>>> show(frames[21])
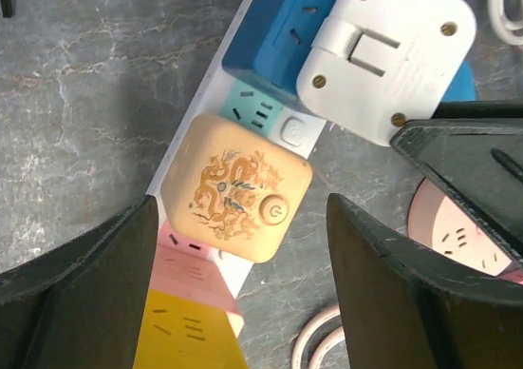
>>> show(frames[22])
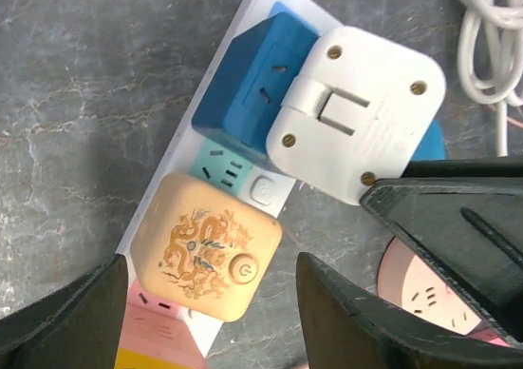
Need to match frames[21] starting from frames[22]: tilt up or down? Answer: down
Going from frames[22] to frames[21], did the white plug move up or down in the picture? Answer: up
